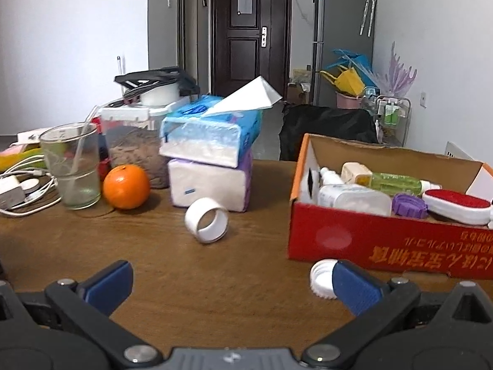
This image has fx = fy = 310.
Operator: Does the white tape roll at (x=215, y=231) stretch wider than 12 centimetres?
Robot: no
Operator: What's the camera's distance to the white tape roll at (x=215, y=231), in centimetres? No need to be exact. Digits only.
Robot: 35
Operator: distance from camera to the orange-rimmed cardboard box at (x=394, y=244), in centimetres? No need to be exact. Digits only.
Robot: 28
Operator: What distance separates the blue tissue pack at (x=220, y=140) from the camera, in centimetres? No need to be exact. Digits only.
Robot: 36
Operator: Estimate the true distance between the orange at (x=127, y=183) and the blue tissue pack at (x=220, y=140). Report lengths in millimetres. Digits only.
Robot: 133
